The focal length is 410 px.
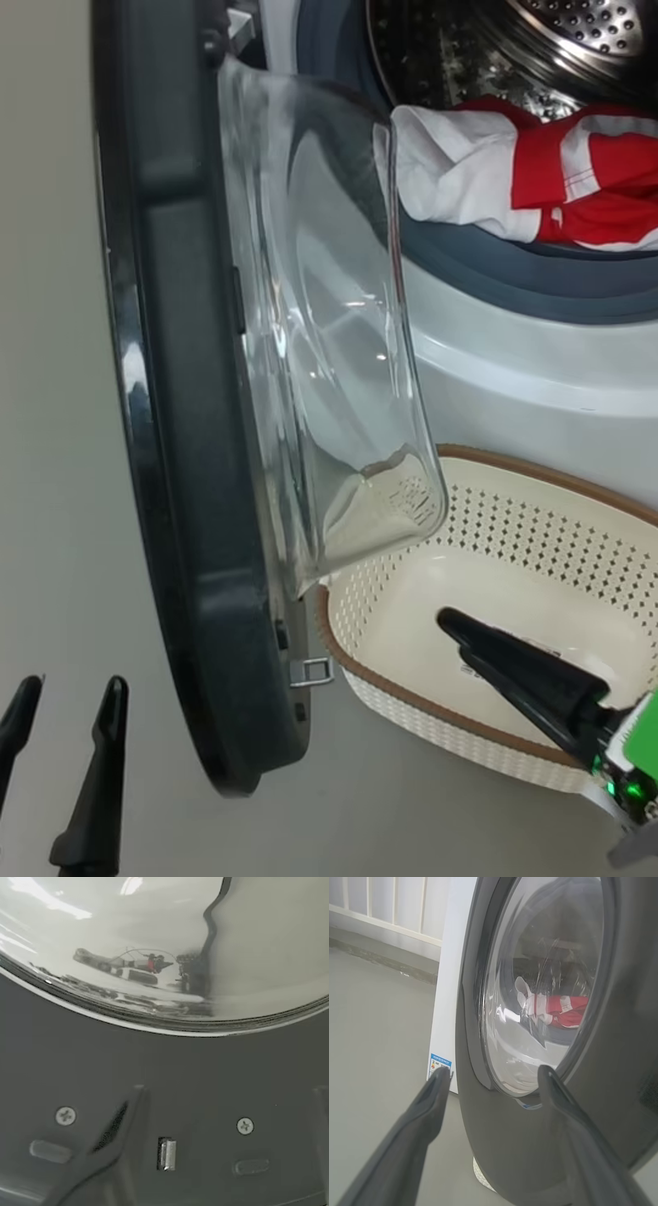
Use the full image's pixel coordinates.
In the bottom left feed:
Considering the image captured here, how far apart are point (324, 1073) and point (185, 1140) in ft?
0.212

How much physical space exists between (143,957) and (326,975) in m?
0.078

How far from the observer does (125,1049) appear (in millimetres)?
160

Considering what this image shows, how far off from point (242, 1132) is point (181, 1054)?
0.127 feet

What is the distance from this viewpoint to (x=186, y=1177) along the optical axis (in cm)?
14.6

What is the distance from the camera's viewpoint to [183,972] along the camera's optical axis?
16.5 cm

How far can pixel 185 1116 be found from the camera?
153 mm

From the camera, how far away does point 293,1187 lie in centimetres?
14.6

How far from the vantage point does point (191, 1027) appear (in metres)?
0.166

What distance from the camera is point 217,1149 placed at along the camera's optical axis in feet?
0.490

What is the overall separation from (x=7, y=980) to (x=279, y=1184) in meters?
0.129

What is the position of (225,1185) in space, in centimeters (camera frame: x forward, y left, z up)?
(14.5, -2.2, -5.3)

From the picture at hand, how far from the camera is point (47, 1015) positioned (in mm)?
163

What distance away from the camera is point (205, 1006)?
16.8cm

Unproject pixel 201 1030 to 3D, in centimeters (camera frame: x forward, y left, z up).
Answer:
(16.6, -1.5, 0.5)

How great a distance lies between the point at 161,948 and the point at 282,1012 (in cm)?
5.7

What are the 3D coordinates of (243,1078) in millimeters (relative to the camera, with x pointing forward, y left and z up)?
(160, -32, -15)
